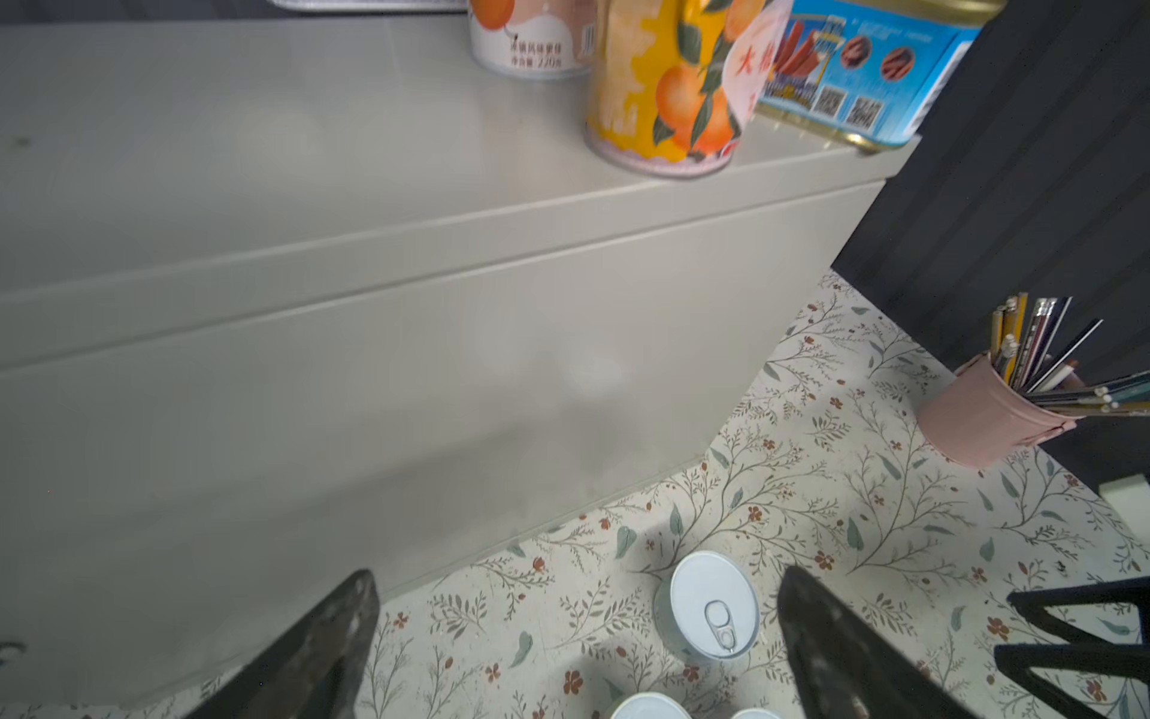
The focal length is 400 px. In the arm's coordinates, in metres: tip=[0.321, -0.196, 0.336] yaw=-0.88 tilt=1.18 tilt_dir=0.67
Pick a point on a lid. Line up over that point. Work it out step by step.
Lid: pixel (713, 592)
Going straight down, the gripper lands at: (546, 696)
Gap right in the image ≈ 0.136 m
Gap up in the image ≈ 0.060 m
Image right, in the arm's axes = (cos(yaw), sin(yaw)) = (cos(-0.88), sin(-0.88)) = (0.637, -0.771)
Image up, in the arm's axes = (-sin(yaw), cos(yaw)) = (0.771, 0.637)
Move = gap right × image right + gap up × image up = 0.136 × (0.637, -0.771) + 0.060 × (0.771, 0.637) = (0.133, -0.067) m
New position = tip + move = (0.321, -0.196) + (0.133, -0.067) = (0.454, -0.263) m
Distance to move = √(0.133² + (-0.067)²) = 0.149 m
Lined up to begin with (within 0.02 m)? 0.149 ≥ 0.02, so no
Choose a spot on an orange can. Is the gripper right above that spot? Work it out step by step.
Orange can: pixel (684, 56)
Going straight down, the gripper lands at: (546, 696)
Gap right in the image ≈ 0.031 m
Gap up in the image ≈ 0.126 m
Image right, in the arm's axes = (cos(yaw), sin(yaw)) = (cos(-0.88), sin(-0.88)) = (0.637, -0.771)
Image up, in the arm's axes = (-sin(yaw), cos(yaw)) = (0.771, 0.637)
Move = gap right × image right + gap up × image up = 0.031 × (0.637, -0.771) + 0.126 × (0.771, 0.637) = (0.117, 0.056) m
New position = tip + move = (0.321, -0.196) + (0.117, 0.056) = (0.438, -0.140) m
Distance to move = √(0.117² + 0.056²) = 0.130 m
Lined up (within 0.02 m)? 0.130 ≥ 0.02, so no
